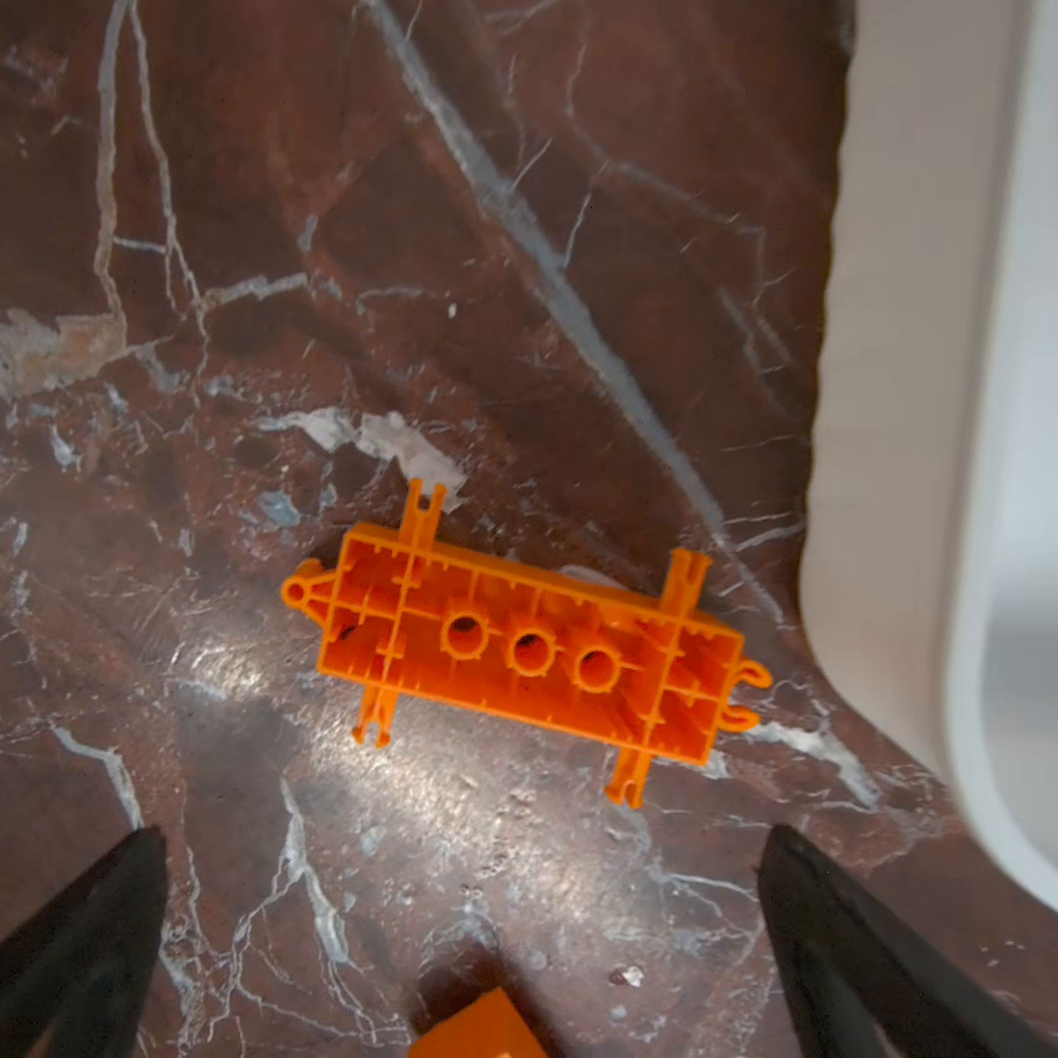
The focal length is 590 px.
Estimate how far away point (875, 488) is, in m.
0.121
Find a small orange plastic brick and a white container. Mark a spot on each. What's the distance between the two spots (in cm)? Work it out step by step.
Small orange plastic brick: pixel (455, 626), depth ≈ 14.2 cm
White container: pixel (1054, 585), depth ≈ 16.2 cm
Offset across the image ≈ 16.4 cm
Depth offset = 16.2 − 14.2 = 2.0 cm
Distance = √(offset across the image² + depth offset²) = √(16.4² + 2.0²) = 16.5 cm
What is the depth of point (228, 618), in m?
0.158
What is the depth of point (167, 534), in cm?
15.5
